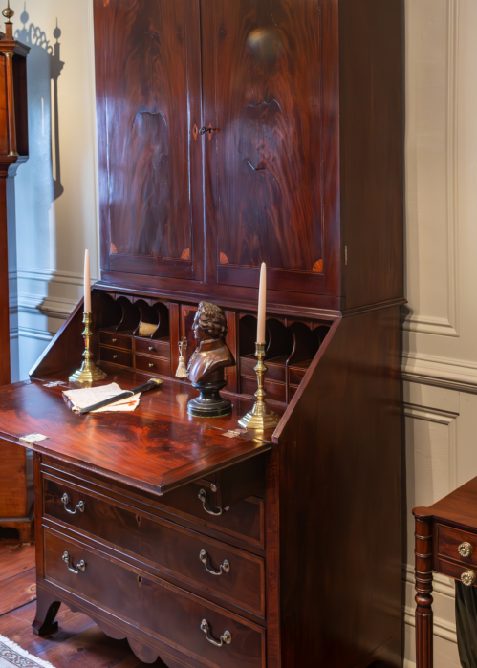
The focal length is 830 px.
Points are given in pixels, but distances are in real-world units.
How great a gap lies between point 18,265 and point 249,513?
2.25 metres

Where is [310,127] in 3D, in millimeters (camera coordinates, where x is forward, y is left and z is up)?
(2193, -191, 549)

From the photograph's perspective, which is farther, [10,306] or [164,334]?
[10,306]

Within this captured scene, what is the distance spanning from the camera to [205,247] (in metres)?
2.50

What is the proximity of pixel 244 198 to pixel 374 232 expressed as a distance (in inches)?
15.0

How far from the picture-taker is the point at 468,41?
7.51ft

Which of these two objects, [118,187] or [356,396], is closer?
[356,396]

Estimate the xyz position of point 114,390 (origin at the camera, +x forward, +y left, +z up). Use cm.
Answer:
(257, 39, -17)

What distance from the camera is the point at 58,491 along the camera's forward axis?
2734 millimetres

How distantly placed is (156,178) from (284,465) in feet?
3.43

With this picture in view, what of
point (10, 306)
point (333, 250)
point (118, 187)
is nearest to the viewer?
point (333, 250)

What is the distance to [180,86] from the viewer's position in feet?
8.20

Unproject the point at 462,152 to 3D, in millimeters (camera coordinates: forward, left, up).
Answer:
(2354, -634, 516)

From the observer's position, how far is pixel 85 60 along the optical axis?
3440 millimetres

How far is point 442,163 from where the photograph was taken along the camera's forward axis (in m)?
2.40

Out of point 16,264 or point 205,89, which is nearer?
point 205,89

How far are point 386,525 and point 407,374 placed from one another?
46 cm

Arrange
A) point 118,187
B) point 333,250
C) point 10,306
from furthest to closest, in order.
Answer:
point 10,306 > point 118,187 > point 333,250

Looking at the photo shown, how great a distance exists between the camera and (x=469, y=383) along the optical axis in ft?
7.96

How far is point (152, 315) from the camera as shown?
9.56ft

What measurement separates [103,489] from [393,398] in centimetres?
92

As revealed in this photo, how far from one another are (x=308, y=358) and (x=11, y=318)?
1.66m

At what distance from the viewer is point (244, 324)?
8.08ft
